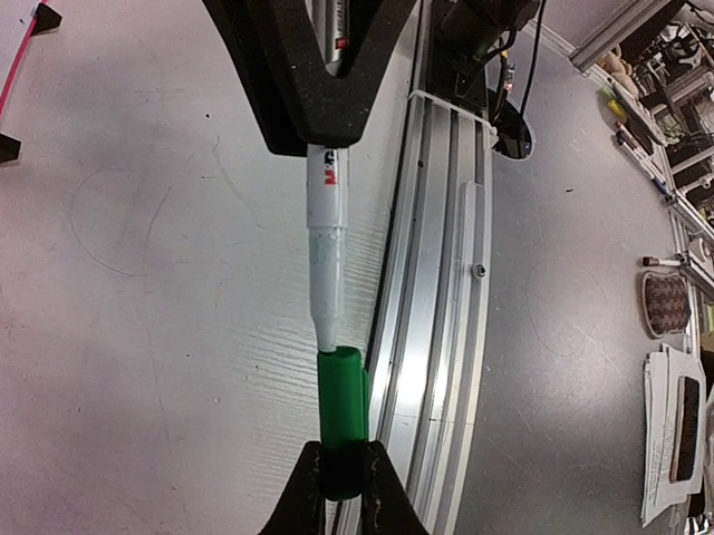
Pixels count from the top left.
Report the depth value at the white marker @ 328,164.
8.4cm

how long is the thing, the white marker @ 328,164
4.8cm

